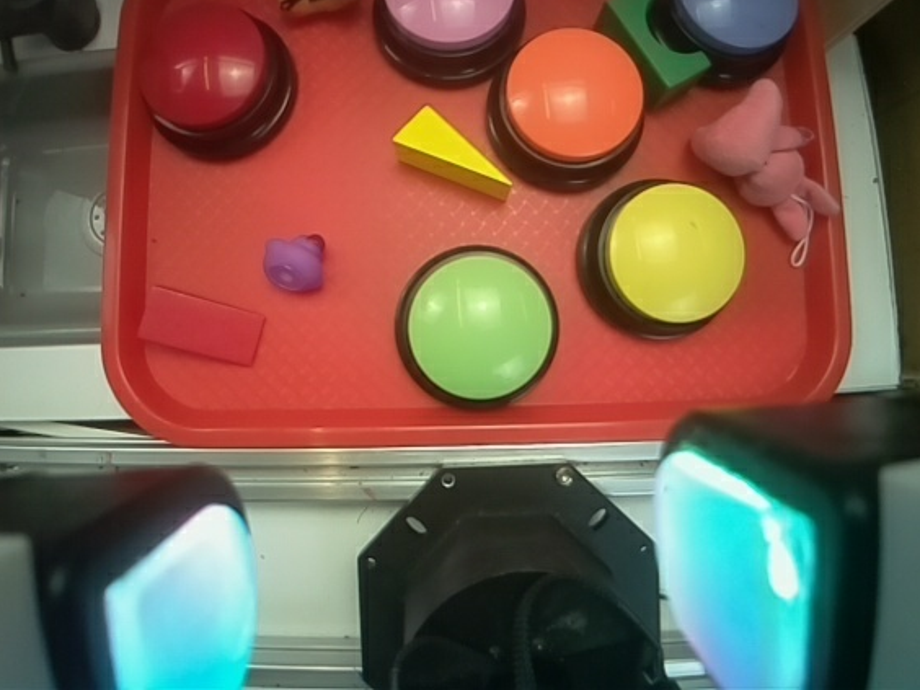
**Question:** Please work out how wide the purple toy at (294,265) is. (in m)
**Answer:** around 0.029 meters

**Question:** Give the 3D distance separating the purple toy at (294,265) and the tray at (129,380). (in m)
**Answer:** around 0.110 meters

